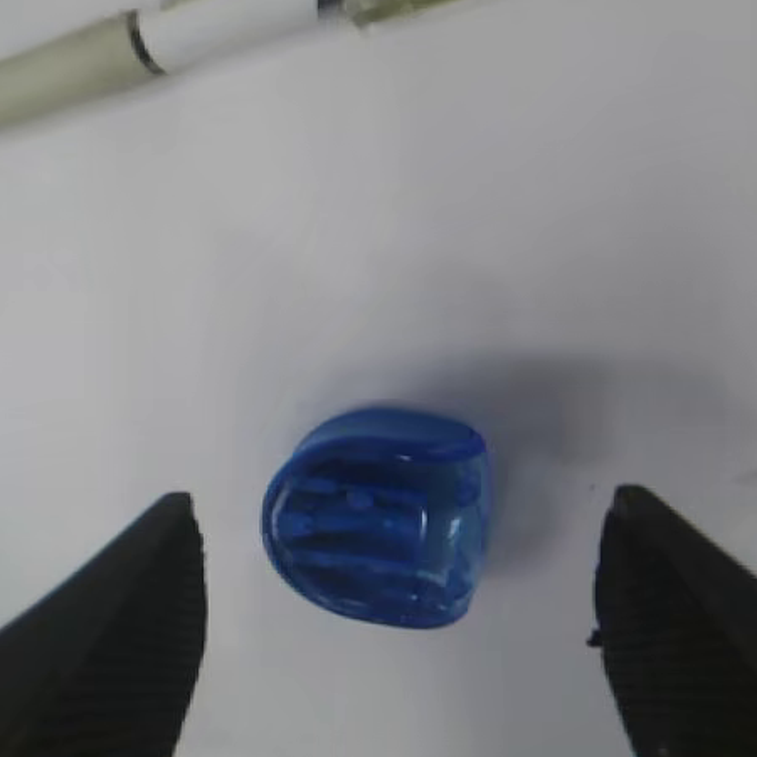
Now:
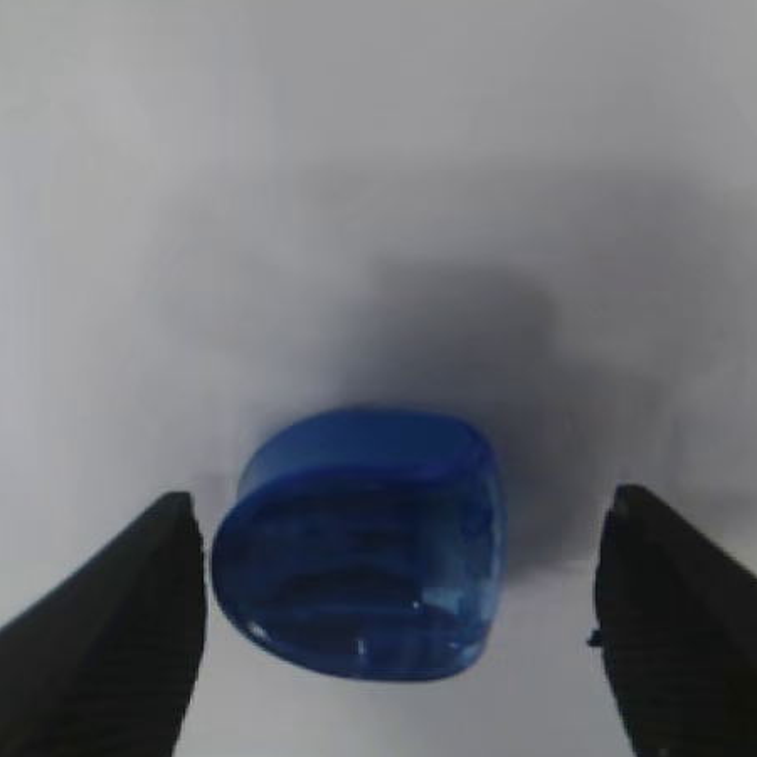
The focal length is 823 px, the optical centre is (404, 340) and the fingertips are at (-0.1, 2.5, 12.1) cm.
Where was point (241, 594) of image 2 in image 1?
[285, 540]
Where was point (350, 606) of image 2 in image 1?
[367, 559]
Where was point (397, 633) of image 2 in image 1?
[402, 586]
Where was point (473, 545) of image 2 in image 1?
[464, 516]
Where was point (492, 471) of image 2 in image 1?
[483, 461]
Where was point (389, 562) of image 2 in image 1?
[399, 526]
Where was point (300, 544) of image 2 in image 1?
[333, 502]
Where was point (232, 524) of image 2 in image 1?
[282, 478]
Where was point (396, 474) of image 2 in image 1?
[409, 449]
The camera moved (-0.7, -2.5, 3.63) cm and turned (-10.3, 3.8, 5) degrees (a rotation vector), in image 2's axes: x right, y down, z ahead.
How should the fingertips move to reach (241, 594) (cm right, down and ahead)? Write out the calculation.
In image 1: (285, 540)
Lens distortion: small
Without the rotation = (285, 540) rotated by (10.3, -3.8, -5) degrees = (244, 401)
Disparity in y = 401 − 594 = -193 px
Pixels from centre = 401 − 340 = 61 px
Depth = (focal length × move down − pixels from centre × move ahead) ÷ disparity = (823 × (-2.5) − 61 × 3.63) ÷ (-193) = (-2057.5 − 221.43) ÷ (-193) = -2278.93 ÷ (-193) = 11.8 cm
Right of the camera = (x − centre x) × depth ÷ focal length = (241 − 404) × 11.8 ÷ 823 = -2.3 cm
Down from the camera = (y − centre y) × depth ÷ focal length = (594 − 340) × 11.8 ÷ 823 = 3.6 cm
Offset = (right, down, depth) − fingertips = (-2.3, 3.6, 11.8) − (-0.1, 2.5, 12.1) = (-2.2, 1.1, -0.3) cm
Would the fingertips close on that exact spot? maybe
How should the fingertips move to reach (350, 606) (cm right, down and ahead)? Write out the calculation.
In image 1: (367, 559)
Lens distortion: small
Without the rotation = (367, 559) rotated by (10.3, -3.8, -5) degrees = (326, 412)
Disparity in y = 412 − 606 = -194 px
Pixels from centre = 412 − 340 = 72 px
Depth = (focal length × move down − pixels from centre × move ahead) ÷ disparity = (823 × (-2.5) − 72 × 3.63) ÷ (-194) = (-2057.5 − 261.36) ÷ (-194) = -2318.86 ÷ (-194) = 12.0 cm
Right of the camera = (x − centre x) × depth ÷ focal length = (350 − 404) × 12.0 ÷ 823 = -0.8 cm
Down from the camera = (y − centre y) × depth ÷ focal length = (606 − 340) × 12.0 ÷ 823 = 3.9 cm
Offset = (right, down, depth) − fingertips = (-0.8, 3.9, 12.0) − (-0.1, 2.5, 12.1) = (-0.7, 1.4, -0.1) cm
Would the fingertips close on that exact spot? maybe
